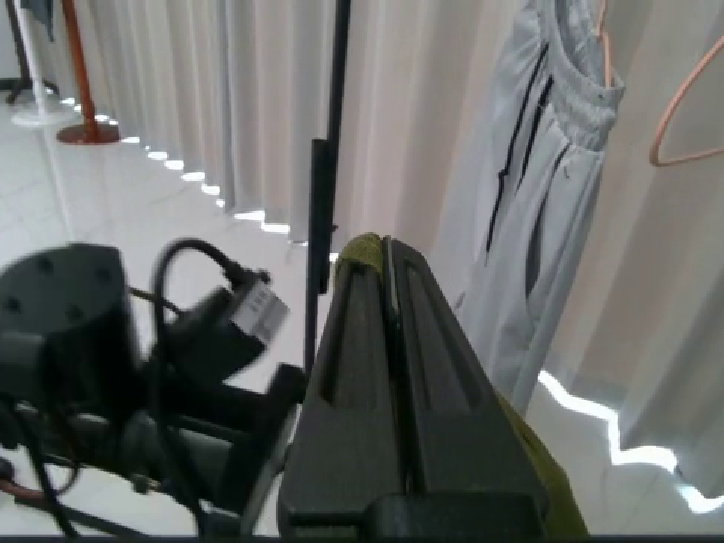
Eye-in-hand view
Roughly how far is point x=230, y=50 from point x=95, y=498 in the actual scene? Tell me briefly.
Estimated: 143 cm.
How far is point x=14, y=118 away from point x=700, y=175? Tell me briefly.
approx 335 cm
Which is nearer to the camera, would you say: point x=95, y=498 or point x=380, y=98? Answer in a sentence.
Pretty sure it's point x=95, y=498.
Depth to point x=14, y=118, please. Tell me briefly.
Roughly 277 cm from the viewpoint.
